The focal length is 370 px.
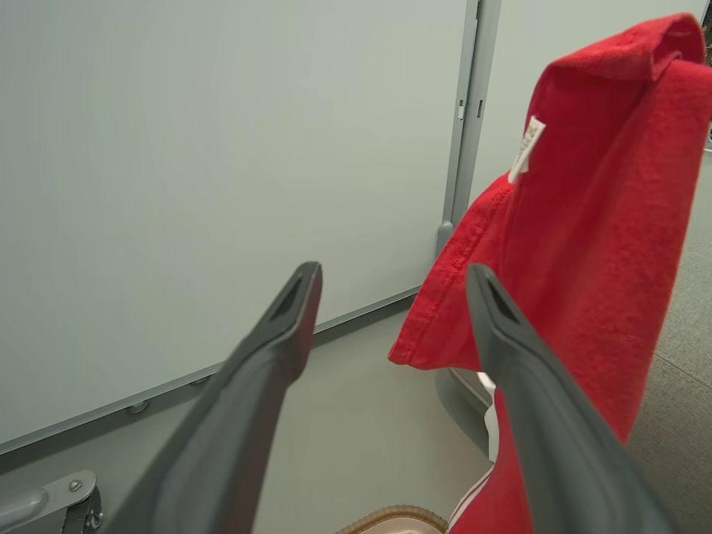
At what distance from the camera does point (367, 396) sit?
709 millimetres

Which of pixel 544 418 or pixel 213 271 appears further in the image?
pixel 213 271

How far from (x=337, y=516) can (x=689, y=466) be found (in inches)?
17.45

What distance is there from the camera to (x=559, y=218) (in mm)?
157

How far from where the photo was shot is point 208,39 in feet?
1.487

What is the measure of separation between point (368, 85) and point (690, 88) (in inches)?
21.23

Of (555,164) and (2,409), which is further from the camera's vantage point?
(2,409)

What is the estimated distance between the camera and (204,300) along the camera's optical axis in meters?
0.621

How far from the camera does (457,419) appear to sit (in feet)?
2.163

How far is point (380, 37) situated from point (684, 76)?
542 millimetres

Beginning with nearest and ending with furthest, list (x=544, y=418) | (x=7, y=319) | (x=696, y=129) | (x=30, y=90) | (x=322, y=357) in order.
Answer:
(x=544, y=418) < (x=696, y=129) < (x=30, y=90) < (x=7, y=319) < (x=322, y=357)

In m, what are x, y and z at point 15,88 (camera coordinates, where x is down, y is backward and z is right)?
(-0.192, -0.387, -0.366)

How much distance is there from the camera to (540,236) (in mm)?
168

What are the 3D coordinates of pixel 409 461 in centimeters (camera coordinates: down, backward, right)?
(32.3, -59.8, 9.0)

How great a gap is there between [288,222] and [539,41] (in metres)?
0.663

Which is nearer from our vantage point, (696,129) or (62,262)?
(696,129)

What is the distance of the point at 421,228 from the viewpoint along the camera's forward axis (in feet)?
2.646

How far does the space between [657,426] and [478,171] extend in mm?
614

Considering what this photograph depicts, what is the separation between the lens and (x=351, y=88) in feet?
1.896

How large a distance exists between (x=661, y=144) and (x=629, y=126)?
0.049ft

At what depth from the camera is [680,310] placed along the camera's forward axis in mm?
365

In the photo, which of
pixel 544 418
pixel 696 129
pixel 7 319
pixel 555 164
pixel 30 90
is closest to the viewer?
pixel 544 418

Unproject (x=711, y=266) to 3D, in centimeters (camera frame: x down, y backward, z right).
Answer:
(0.0, -41.2, 45.3)
